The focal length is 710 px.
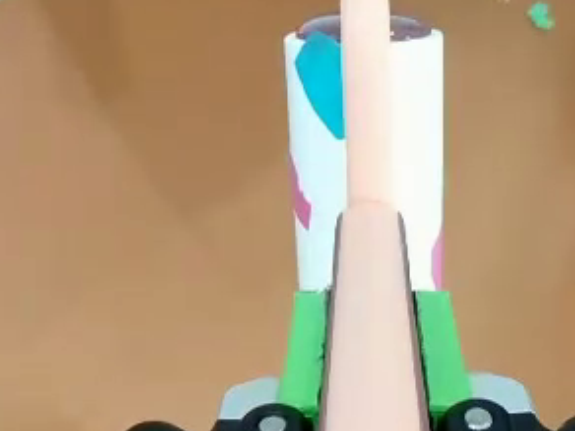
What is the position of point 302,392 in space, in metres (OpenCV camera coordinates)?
(0.002, 0.033, 0.130)

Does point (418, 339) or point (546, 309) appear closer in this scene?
point (418, 339)

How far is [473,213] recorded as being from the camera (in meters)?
0.624

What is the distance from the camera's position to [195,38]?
54.9 cm

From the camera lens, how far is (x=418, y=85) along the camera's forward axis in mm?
189

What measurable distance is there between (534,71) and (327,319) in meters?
0.590

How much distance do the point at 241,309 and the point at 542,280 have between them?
292 millimetres

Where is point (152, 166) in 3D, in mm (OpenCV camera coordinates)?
(-102, -36, 531)

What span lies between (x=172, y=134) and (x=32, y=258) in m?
0.141

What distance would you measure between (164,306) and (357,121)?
382 millimetres

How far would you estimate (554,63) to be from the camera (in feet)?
2.201

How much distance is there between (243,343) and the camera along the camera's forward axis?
545 millimetres

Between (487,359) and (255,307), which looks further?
(487,359)

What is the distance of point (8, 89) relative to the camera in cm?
49.8

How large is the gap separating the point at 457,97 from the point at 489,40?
0.072 meters

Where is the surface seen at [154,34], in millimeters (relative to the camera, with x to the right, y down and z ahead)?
(-105, -138, 538)

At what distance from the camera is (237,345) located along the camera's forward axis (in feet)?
1.781

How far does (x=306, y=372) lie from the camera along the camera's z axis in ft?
0.443

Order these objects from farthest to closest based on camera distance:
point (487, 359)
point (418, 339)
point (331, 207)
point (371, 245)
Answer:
point (487, 359) → point (331, 207) → point (371, 245) → point (418, 339)

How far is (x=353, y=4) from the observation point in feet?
0.573

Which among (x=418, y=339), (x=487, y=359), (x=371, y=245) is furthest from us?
(x=487, y=359)

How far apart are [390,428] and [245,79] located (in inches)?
18.65

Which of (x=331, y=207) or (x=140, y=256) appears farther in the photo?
(x=140, y=256)
